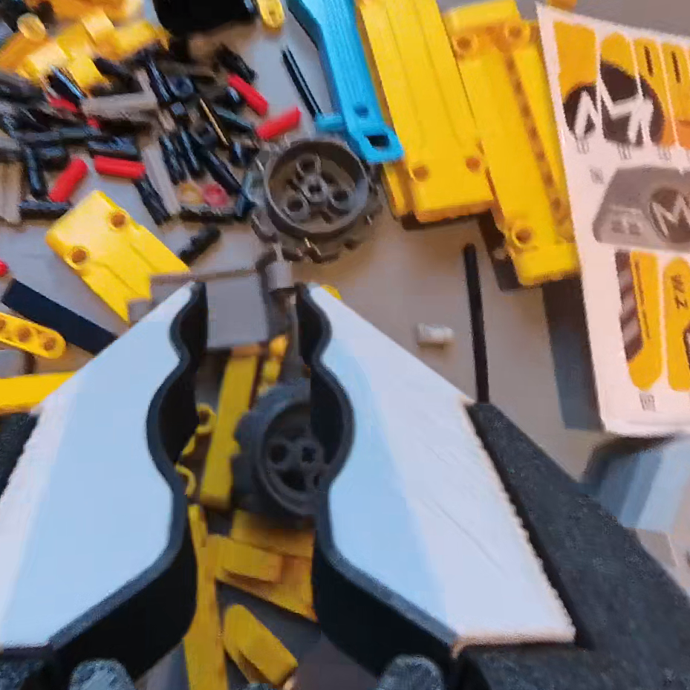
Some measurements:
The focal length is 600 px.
how far away is the dark grey wheel hub at pixel (290, 448) from the point at (679, 625)
Answer in inches. Leave out the unit.
Answer: 3.9
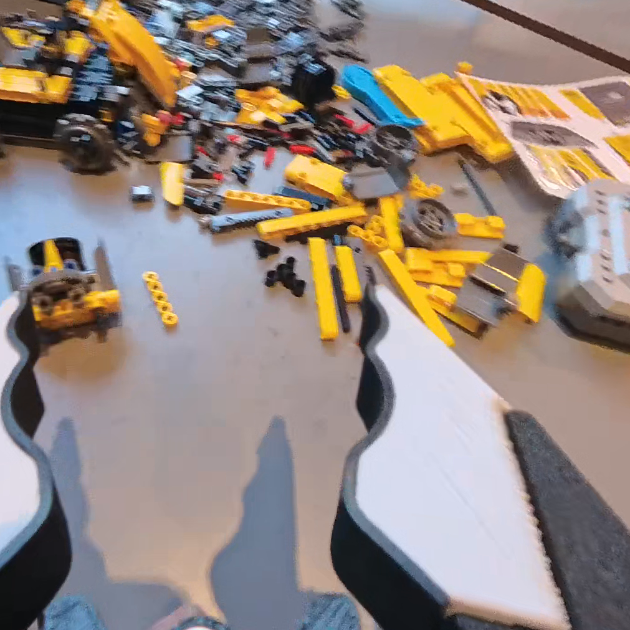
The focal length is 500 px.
how far away is the grey battery box at pixel (629, 276) from the point at (237, 171)
Answer in inches. Leave out the unit.
Answer: 9.0
